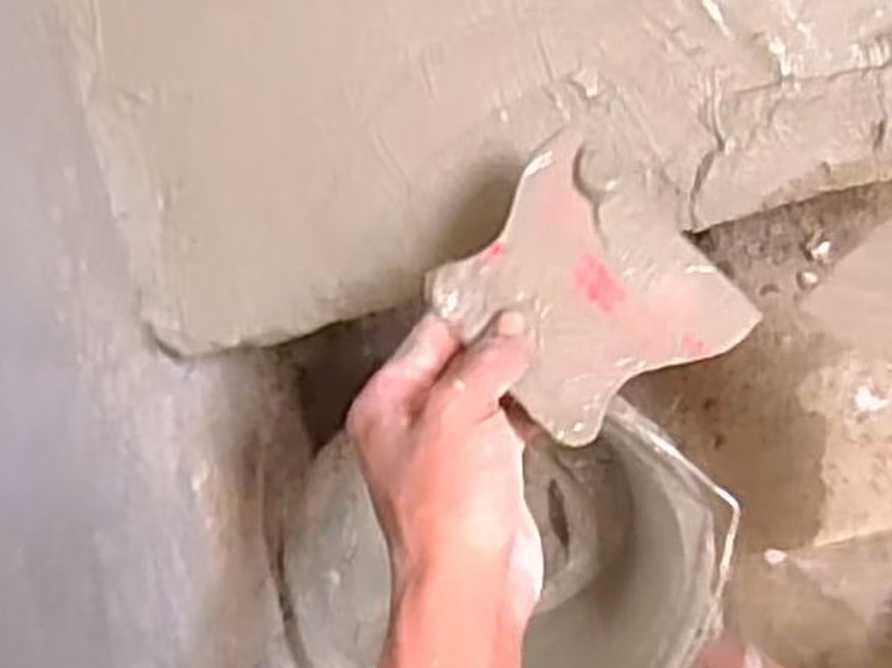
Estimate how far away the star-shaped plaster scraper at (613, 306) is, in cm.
48.8
